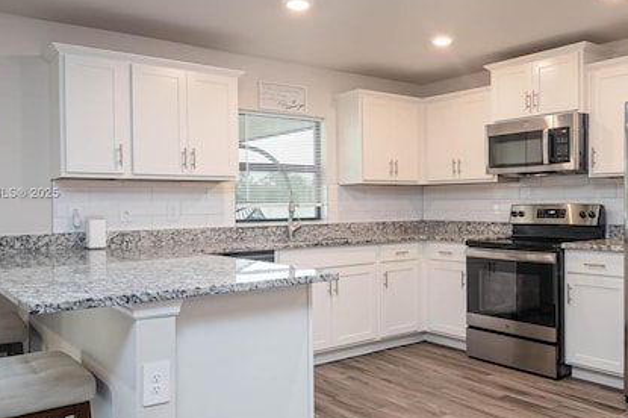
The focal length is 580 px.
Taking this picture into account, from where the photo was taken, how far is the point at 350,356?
4.45 m

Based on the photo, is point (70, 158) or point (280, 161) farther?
point (280, 161)

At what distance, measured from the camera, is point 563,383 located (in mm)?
3680

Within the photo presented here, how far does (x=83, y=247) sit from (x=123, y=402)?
2064mm

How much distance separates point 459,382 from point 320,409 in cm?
101

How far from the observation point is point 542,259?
12.4 feet

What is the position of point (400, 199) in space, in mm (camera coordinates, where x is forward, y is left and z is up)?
(5393, -809, 93)

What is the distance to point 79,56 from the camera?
344cm

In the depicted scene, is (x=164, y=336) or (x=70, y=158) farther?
(x=70, y=158)

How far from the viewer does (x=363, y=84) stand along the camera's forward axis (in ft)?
17.1

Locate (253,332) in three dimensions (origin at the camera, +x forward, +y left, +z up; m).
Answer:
(2.13, 0.22, -0.44)

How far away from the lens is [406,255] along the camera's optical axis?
4665 millimetres

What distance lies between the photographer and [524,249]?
3.89m

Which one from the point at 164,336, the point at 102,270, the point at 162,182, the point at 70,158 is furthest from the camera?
the point at 162,182

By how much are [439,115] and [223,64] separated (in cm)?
188

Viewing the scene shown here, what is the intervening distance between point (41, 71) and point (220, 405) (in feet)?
8.44

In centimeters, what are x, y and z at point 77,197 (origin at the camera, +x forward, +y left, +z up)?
(376, 148, 7)

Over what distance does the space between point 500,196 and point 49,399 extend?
3.83 m

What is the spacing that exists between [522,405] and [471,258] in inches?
49.0

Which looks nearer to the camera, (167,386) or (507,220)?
(167,386)

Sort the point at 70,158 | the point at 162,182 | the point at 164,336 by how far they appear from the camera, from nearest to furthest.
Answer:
the point at 164,336, the point at 70,158, the point at 162,182

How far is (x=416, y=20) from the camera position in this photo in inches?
140

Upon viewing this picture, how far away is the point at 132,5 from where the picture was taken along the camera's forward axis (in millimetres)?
3365
